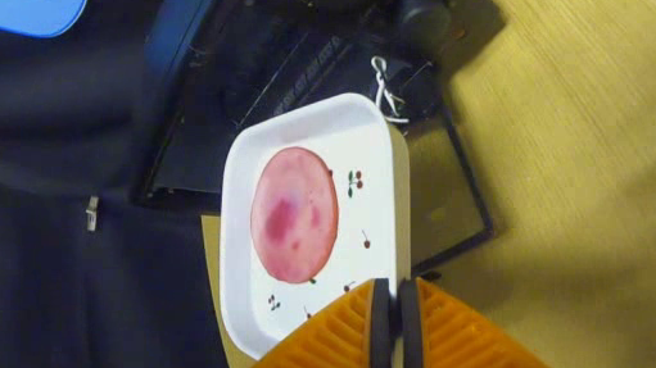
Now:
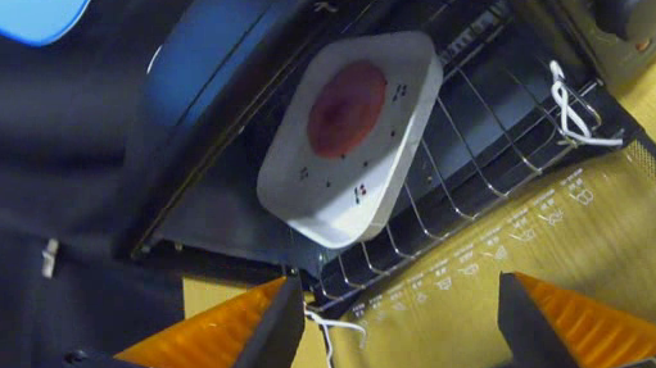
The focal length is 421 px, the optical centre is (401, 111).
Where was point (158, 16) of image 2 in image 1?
out of view
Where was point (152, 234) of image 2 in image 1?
[152, 183]
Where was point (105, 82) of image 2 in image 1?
[116, 56]
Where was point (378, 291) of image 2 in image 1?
hidden
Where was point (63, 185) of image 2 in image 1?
[94, 146]
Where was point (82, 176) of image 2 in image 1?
[109, 136]
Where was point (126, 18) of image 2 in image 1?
[122, 2]
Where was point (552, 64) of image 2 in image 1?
[377, 58]
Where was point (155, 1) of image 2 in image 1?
out of view
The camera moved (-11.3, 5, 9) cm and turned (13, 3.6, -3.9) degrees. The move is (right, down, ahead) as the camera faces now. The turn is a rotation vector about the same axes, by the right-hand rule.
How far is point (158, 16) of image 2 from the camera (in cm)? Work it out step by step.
In image 1: out of view, so can't triangulate
Estimated depth ≈ 61.8 cm
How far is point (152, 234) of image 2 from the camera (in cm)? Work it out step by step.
In image 1: (152, 183)
Lens distortion: too large to triangulate
Estimated depth ≈ 17.4 cm
